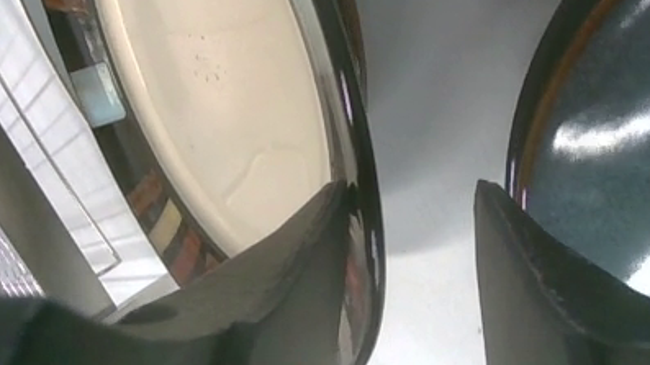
After flipping this image so top swaps with bottom, is the glossy round dark-rimmed cream plate at pixel (202, 48) on the left or right? left
For the glossy round dark-rimmed cream plate at pixel (202, 48) to come late in a sideways sweep across the picture, which side should the sweep start on, left or right? right
